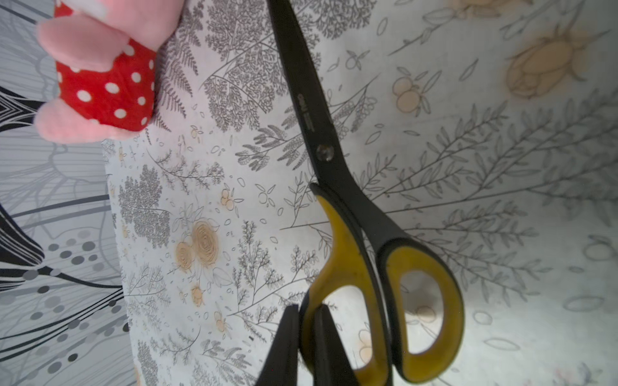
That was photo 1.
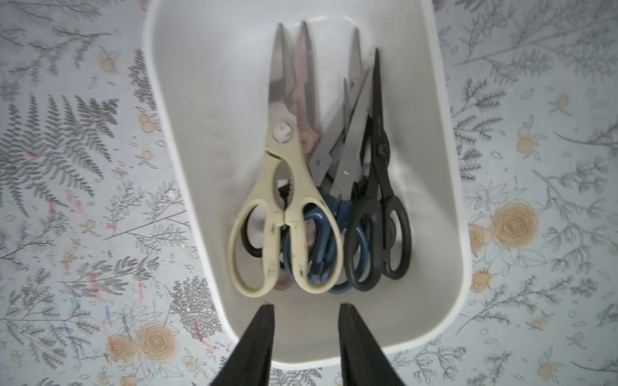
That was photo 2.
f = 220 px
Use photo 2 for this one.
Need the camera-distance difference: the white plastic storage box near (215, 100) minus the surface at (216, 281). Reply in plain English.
The white plastic storage box near (215, 100) is farther by 1.9 in.

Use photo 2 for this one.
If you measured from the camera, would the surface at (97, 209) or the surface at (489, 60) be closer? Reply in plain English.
Going with the surface at (489, 60).

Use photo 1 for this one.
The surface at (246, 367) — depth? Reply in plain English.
Around 7.3 in.

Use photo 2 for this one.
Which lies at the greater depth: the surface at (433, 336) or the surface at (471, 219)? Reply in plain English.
The surface at (471, 219), by depth.

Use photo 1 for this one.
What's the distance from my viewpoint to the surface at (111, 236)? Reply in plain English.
Roughly 14.5 in from the viewpoint.

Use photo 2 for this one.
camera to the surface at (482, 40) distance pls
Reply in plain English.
The camera is 6.9 in from the surface at (482, 40).

